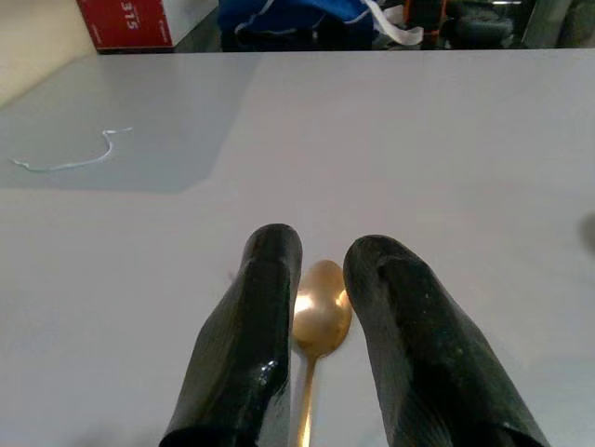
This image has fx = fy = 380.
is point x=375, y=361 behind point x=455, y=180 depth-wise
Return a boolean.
False

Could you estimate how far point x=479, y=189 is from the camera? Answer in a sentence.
From where the picture was taken, point x=479, y=189 is about 12.6 inches away.

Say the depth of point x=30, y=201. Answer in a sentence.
From where the picture was taken, point x=30, y=201 is about 13.4 inches away.

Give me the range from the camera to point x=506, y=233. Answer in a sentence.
As far as I can tell, point x=506, y=233 is 11.1 inches from the camera.

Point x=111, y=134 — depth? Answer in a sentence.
Relative to the camera, point x=111, y=134 sits at a depth of 16.9 inches.

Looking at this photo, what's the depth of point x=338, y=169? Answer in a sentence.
Point x=338, y=169 is at a depth of 13.9 inches.

